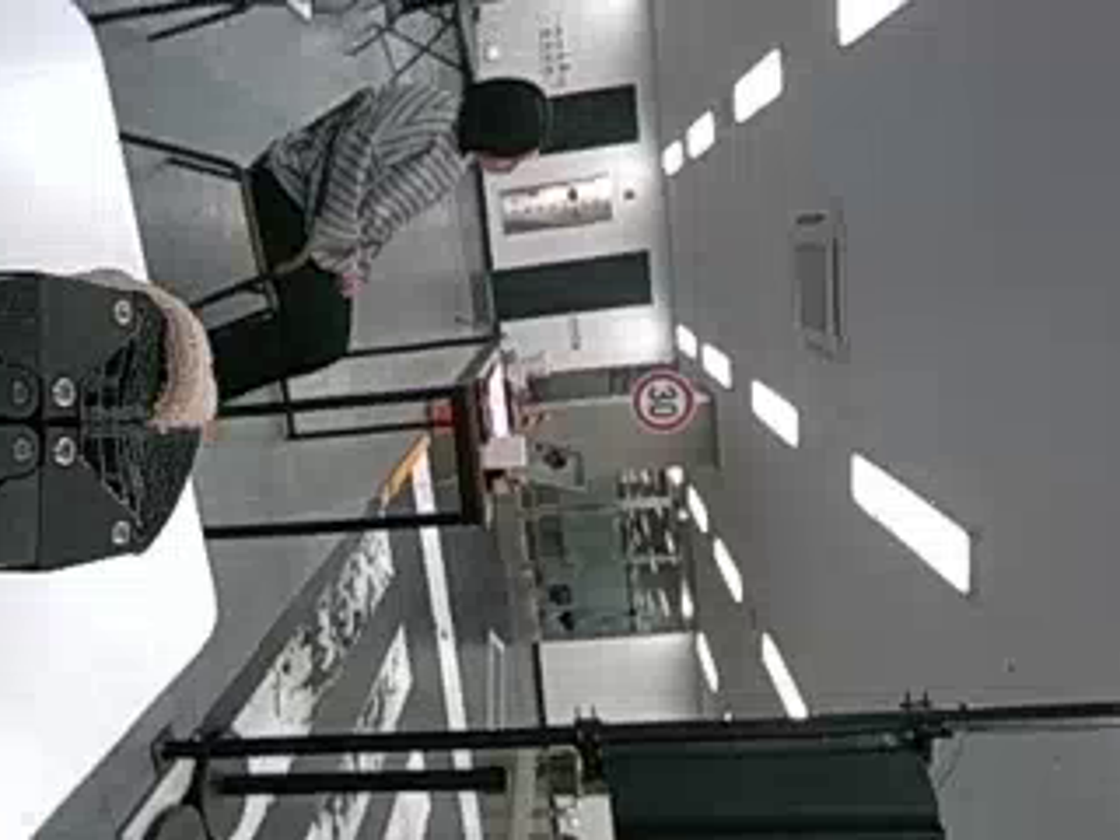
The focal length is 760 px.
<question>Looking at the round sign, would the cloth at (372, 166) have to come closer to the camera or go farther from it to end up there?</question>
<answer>farther</answer>
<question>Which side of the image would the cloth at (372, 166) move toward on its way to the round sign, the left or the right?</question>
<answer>right</answer>
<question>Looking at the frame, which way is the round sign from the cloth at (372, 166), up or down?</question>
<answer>down</answer>
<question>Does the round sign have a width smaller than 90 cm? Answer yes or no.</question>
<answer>yes</answer>
